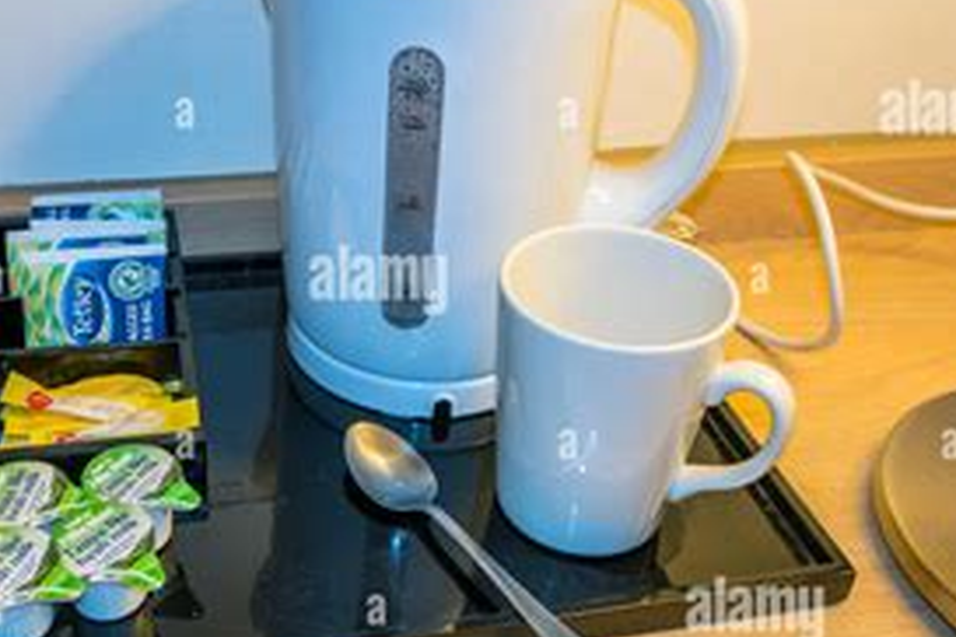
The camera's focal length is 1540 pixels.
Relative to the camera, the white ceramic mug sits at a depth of 511 millimeters.
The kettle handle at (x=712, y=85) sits 577 millimeters from the camera.
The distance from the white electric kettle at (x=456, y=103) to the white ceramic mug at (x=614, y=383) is 118 millimeters.
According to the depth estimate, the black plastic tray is 569 millimeters from the camera.
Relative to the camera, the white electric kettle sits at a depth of 551 millimeters.
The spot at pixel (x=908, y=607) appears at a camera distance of 559 millimeters.
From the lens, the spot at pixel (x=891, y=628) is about 551 millimeters away.
